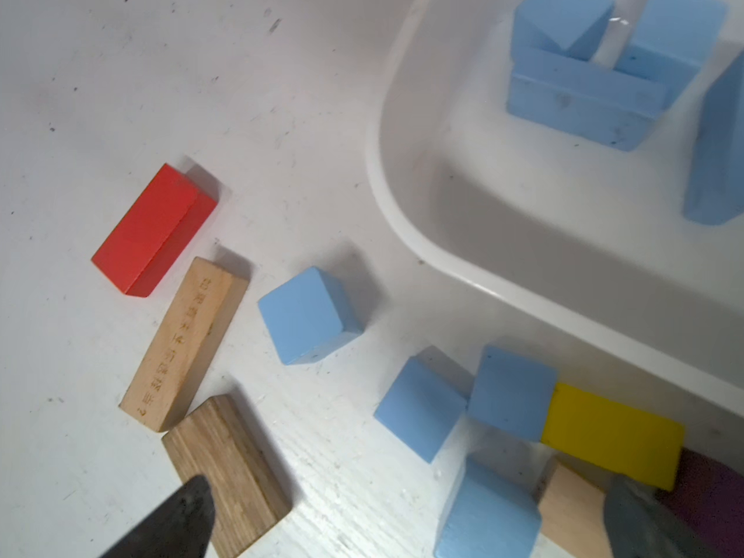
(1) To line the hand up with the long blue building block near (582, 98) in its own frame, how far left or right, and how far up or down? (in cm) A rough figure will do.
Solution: 7 centimetres to the right / 8 centimetres up.
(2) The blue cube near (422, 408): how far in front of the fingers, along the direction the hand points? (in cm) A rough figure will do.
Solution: About 6 centimetres.
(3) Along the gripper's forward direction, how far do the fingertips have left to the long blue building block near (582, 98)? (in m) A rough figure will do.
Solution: About 0.11 metres.
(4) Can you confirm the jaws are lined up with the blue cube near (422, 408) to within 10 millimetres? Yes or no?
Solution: No.
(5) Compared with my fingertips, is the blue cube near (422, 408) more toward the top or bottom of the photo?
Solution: Top.
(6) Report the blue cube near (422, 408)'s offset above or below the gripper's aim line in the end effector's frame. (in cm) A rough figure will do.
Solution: 3 centimetres down.
